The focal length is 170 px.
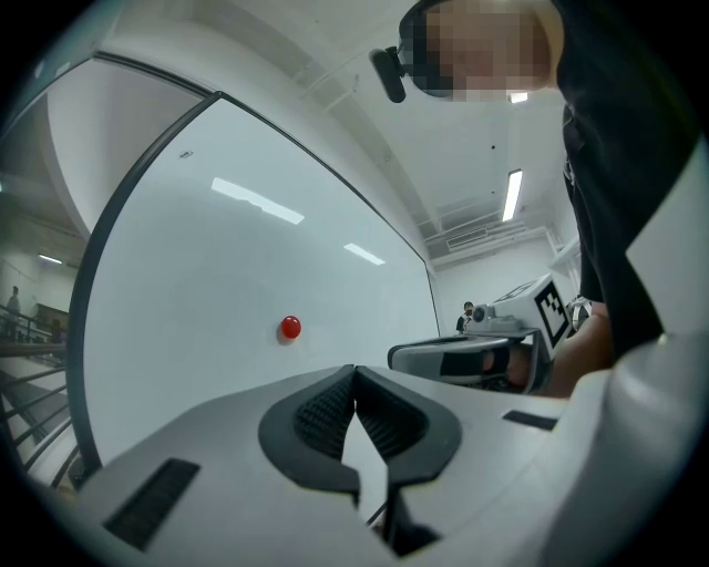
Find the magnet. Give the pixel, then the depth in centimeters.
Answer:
(290, 327), 20.8 centimeters

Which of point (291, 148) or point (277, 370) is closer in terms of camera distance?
point (277, 370)

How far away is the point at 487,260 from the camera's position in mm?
3170

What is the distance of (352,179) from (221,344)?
1530 millimetres

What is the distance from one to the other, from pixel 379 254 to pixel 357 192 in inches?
8.67

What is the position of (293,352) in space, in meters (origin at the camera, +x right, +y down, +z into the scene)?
(-0.084, 0.096, 0.215)

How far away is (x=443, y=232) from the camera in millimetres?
3305

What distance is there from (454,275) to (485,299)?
2.918 feet

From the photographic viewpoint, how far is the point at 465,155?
1765 millimetres

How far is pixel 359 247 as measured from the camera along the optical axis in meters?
0.42

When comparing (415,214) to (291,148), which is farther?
(415,214)

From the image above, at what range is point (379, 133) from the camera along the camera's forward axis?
62.42 inches

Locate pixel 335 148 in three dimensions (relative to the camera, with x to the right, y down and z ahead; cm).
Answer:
(-16.1, -116.5, 120.7)

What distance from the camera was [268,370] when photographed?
182 millimetres

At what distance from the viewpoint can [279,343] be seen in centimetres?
20.4

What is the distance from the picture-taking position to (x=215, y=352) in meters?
0.14

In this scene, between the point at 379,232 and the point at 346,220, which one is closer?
the point at 346,220

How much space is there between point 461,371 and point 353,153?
2.05m
